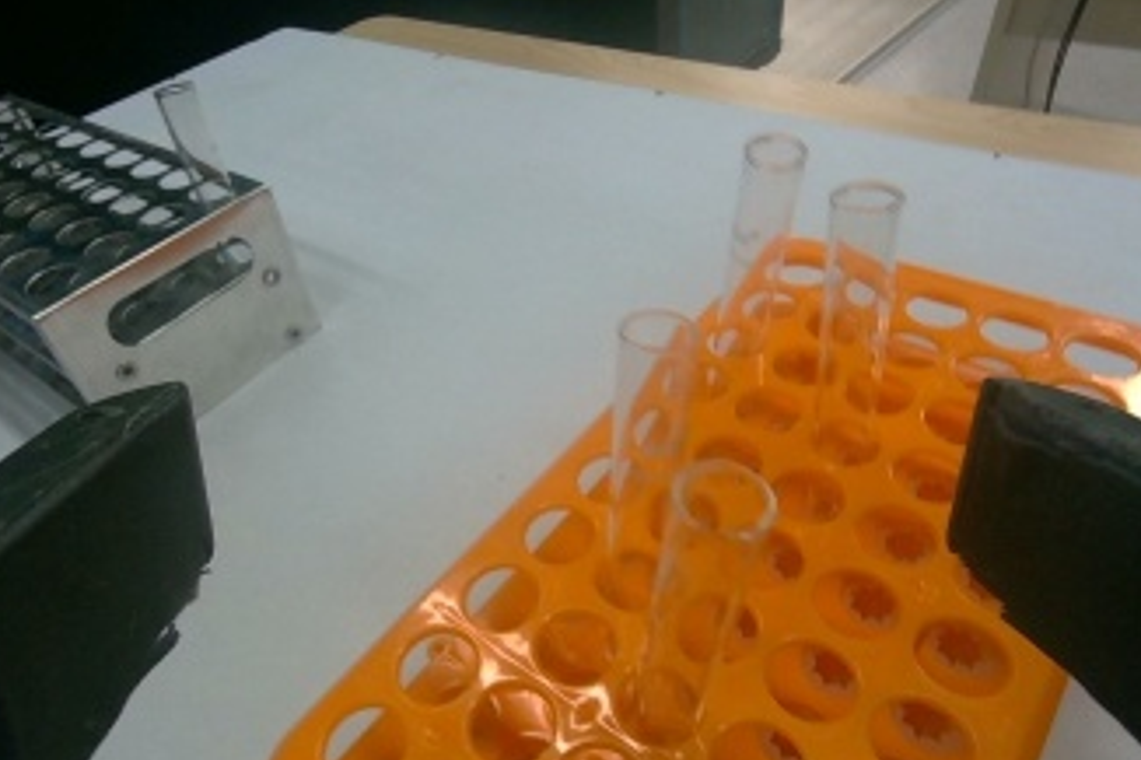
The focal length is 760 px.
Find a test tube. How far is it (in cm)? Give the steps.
Location: (866, 201)
Edges: (820, 319), (886, 325)
Span in pixels = sqrt((886 - 820)**2 + (325 - 319)**2) = 66 px
Actual span ~ 1.5 cm
Depth = focal length * actual span / span in pixels = 760 * 1.5 / 66 = 17.3 cm
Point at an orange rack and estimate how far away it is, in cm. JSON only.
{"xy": [883, 698], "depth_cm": 15.3}
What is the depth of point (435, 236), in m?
0.401
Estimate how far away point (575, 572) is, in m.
0.184
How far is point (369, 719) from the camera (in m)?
0.173
